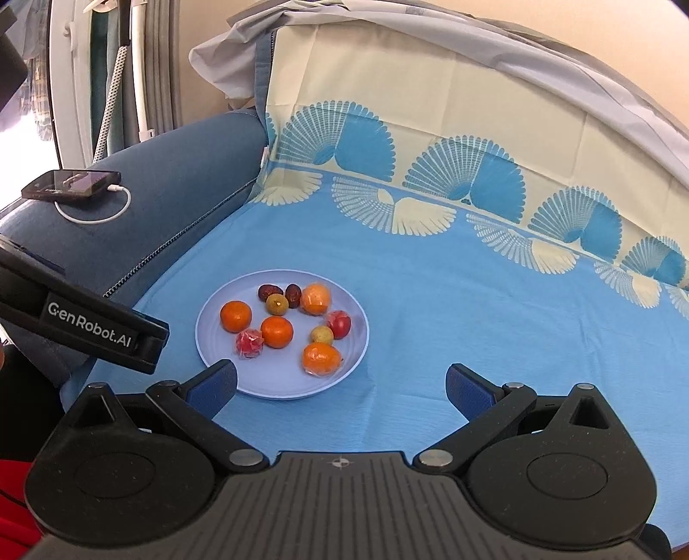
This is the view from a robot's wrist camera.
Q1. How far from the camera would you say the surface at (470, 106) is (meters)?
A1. about 0.559 meters

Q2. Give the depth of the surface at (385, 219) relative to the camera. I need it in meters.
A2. about 0.623 meters

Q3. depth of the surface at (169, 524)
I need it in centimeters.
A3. about 3.5 centimeters

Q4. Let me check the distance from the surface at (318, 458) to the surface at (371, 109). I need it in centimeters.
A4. about 69.4 centimeters

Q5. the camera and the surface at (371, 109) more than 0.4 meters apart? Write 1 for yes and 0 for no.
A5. 1

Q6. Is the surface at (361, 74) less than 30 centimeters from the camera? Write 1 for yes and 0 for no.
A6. 0

